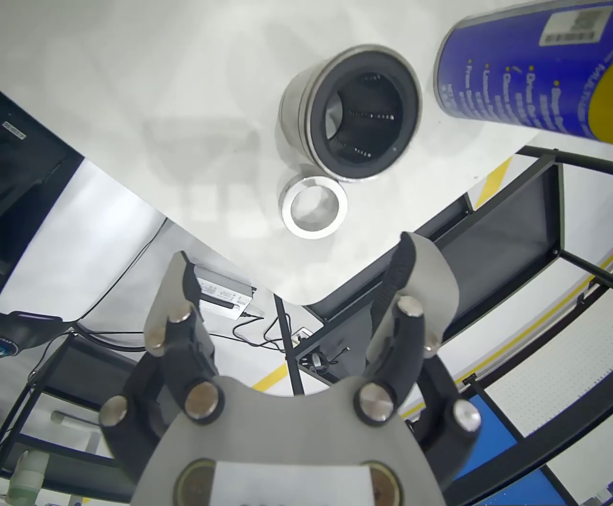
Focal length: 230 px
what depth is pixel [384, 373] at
approximately 2.6 in
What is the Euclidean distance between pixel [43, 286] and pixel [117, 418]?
approximately 21.1 in
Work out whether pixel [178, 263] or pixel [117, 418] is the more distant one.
pixel [178, 263]
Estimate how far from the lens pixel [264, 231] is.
approximately 7.3 in
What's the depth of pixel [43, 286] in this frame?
approximately 15.8 in
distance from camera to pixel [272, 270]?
approximately 8.2 in
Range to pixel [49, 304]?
approximately 16.7 in
